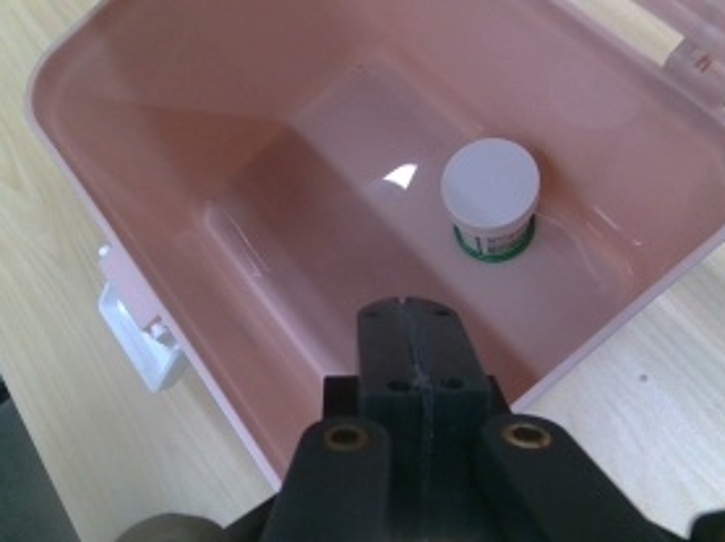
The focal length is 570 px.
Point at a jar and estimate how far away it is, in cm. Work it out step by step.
Position in the image: (491, 183)
Edge pixels: (442, 200), (538, 200)
Size in the image = 538 - 442 = 96 px
Physical size ≈ 3.9 cm
Distance = focal length × physical size / size in the image = 570 × 3.9 / 96 = 23.2 cm
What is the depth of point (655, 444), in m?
0.250
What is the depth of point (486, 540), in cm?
7.7
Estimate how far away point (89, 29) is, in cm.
22.8
